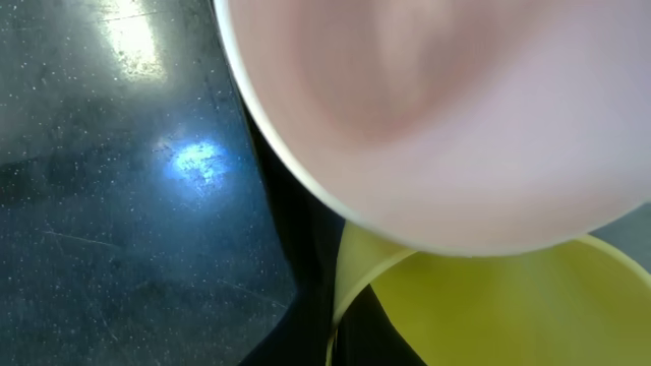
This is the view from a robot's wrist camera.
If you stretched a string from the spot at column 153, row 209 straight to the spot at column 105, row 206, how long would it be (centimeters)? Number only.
1.9
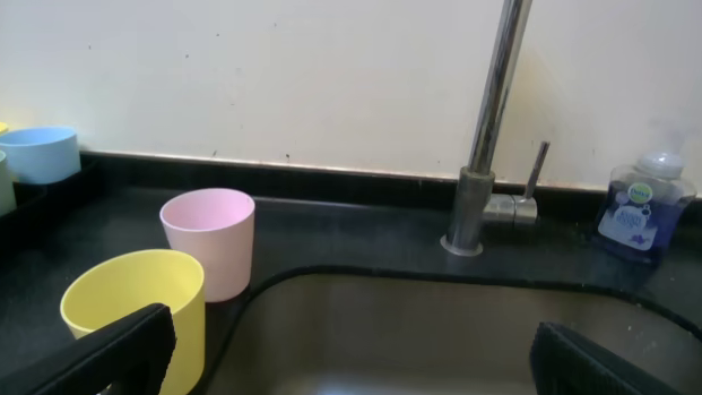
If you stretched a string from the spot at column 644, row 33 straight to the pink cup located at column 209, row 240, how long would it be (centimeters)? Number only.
54.3
